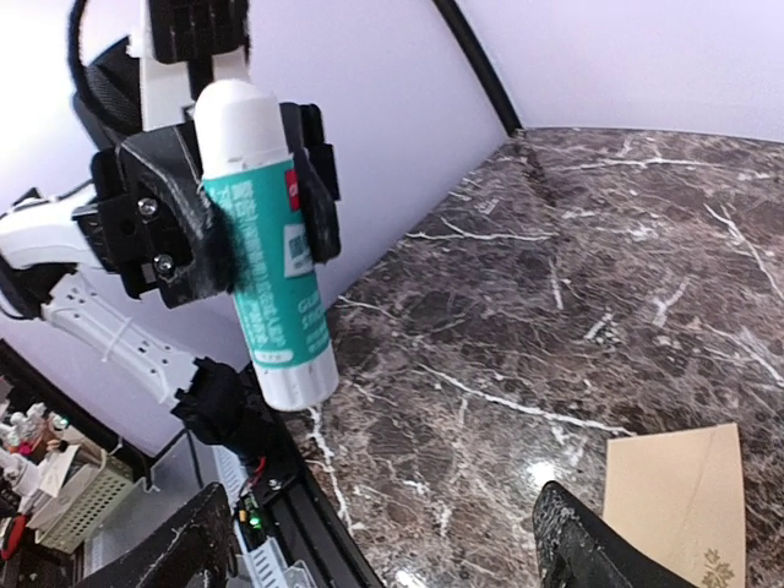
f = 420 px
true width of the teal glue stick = 1.8 centimeters
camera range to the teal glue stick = 8.7 centimeters
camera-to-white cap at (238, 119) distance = 8.4 centimeters
